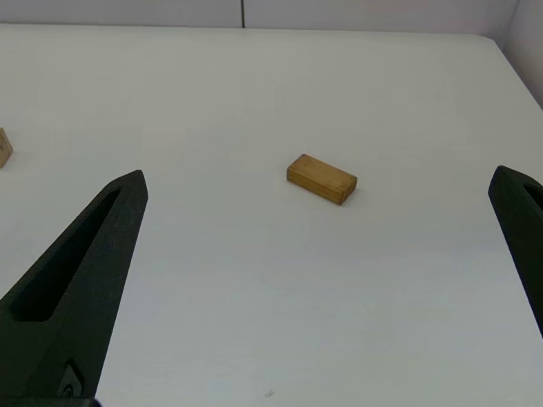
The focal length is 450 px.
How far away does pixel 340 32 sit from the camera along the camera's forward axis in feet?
2.173

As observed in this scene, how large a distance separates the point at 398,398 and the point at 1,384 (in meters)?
0.258

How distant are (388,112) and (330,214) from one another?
0.605ft

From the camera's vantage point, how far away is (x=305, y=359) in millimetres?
294

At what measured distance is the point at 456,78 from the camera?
0.563 m

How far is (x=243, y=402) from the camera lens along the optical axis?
0.273m

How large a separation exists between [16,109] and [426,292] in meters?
0.482

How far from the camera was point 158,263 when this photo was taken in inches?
13.82

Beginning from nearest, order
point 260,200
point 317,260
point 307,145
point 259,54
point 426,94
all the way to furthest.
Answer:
point 317,260
point 260,200
point 307,145
point 426,94
point 259,54

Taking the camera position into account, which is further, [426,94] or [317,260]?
[426,94]

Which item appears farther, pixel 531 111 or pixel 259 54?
pixel 259 54

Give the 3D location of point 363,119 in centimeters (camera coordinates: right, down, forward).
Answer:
(10.3, -9.4, 49.6)

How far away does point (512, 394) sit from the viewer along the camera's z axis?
0.275 metres

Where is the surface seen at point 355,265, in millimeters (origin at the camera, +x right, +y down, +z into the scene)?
(66, 48, 349)

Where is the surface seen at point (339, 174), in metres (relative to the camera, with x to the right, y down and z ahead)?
(0.061, -0.026, 0.401)

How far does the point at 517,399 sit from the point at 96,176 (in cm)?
38.4

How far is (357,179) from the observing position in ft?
1.307

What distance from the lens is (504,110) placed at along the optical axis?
510 millimetres

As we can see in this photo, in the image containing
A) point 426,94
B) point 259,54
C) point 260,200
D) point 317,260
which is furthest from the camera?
point 259,54

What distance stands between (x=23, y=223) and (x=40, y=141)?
4.91 inches

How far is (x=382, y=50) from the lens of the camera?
62.1cm

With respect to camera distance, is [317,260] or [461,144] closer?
[317,260]

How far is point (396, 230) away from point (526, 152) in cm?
19.2
